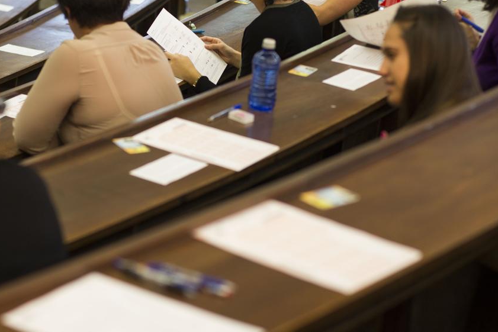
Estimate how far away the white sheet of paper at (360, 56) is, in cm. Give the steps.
Opposite edges: (333, 58), (379, 68)
True span ≈ 18.4 cm
Span in the image = sqrt((379 - 333)^2 + (68 - 58)^2) = 47 px
Focal length ≈ 860 px
Distance from the camera = focal length * true span / span in the image = 860 * 18.4 / 47 = 336.7 cm
